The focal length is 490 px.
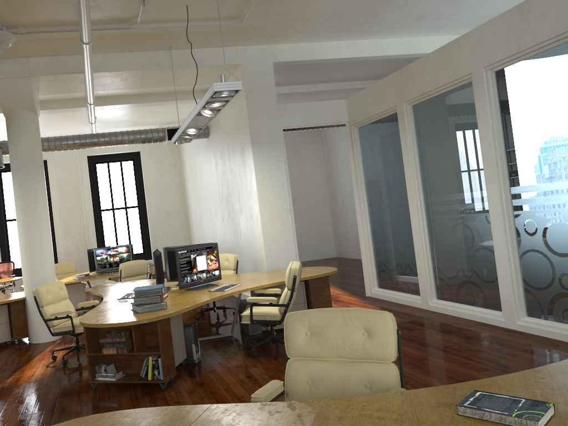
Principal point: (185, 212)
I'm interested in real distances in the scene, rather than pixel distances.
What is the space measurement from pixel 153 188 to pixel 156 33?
25.7 feet

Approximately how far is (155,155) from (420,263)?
30.5ft

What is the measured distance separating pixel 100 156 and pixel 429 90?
1015cm

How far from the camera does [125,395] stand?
478 centimetres

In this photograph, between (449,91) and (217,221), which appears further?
(217,221)

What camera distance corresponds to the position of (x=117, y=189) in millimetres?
22400

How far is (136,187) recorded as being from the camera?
15044mm

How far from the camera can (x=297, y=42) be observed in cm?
834

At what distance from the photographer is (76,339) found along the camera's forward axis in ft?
21.3

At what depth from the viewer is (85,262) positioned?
14153mm

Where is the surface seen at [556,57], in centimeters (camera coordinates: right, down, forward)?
(356, -149, 472)

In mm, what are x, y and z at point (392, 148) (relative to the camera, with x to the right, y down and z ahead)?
(3134, -980, 7457)

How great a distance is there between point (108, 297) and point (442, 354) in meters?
3.99

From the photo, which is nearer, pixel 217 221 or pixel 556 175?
pixel 556 175

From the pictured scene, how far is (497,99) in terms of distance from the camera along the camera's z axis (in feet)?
17.9

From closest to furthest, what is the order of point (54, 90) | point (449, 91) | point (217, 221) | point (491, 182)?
1. point (491, 182)
2. point (449, 91)
3. point (54, 90)
4. point (217, 221)

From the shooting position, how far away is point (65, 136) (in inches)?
411

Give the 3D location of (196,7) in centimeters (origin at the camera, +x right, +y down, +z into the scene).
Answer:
(15, -273, 654)

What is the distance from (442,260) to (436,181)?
42.3 inches

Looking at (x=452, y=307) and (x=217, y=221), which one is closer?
(x=452, y=307)

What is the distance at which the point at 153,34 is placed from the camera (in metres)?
7.29

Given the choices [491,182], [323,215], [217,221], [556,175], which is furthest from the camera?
[323,215]

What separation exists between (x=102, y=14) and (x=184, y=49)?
193 centimetres
